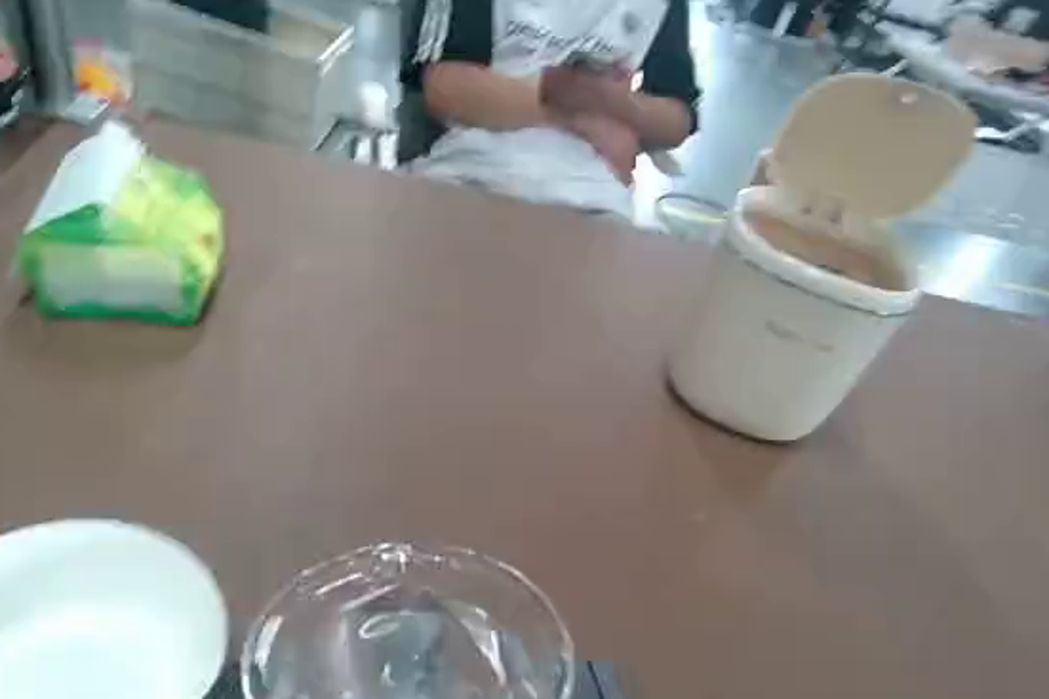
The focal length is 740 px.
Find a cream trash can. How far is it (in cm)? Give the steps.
Location: (810, 294)
Opposite edges: (730, 217), (920, 295)
Apparent span = sqrt((920 - 730)**2 + (295 - 217)**2) = 205 px
Real span ~ 12.5 cm
Distance = focal length * real span / apparent span = 740 * 12.5 / 205 = 45.1 cm
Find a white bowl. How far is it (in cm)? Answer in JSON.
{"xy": [48, 658], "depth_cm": 30.0}
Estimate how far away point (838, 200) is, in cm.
51.7
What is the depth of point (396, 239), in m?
0.640
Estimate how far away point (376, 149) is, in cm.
141.3
